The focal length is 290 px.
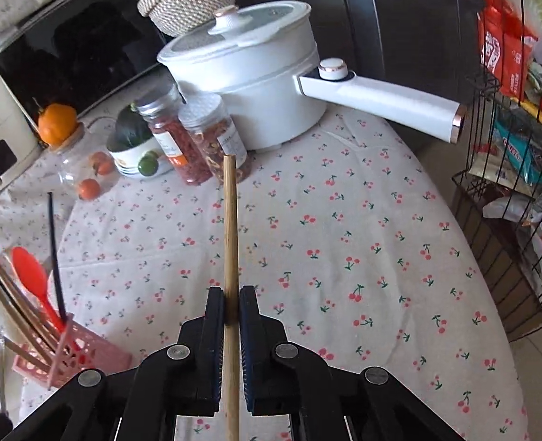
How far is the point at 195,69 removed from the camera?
1.020 feet

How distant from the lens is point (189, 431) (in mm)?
205

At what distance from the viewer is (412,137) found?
688mm

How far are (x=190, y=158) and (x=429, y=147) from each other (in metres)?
0.69

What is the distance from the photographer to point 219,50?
0.28 metres

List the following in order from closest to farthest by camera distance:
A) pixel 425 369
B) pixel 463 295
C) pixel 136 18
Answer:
pixel 425 369
pixel 463 295
pixel 136 18

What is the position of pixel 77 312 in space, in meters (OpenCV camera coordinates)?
(-0.265, 0.130, 0.321)

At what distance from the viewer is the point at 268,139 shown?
39.4 centimetres

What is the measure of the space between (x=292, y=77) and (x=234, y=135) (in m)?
0.11

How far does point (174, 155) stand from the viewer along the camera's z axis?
0.37 metres

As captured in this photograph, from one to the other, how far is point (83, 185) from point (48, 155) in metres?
0.20

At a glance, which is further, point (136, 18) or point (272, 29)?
point (136, 18)

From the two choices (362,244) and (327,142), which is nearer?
(362,244)

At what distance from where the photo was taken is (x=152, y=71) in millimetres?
563

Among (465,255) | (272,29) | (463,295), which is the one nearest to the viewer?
(463,295)

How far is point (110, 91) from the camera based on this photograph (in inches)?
19.92

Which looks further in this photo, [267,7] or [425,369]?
[267,7]

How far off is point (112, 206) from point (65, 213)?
287mm

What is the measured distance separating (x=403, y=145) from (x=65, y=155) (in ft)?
1.81

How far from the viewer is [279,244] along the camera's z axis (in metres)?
0.32

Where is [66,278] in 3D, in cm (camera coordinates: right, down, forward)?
(-31.7, 9.2, 36.5)

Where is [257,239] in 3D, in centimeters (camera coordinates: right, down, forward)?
(-1.6, 2.2, 33.0)

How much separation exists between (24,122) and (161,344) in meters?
0.64
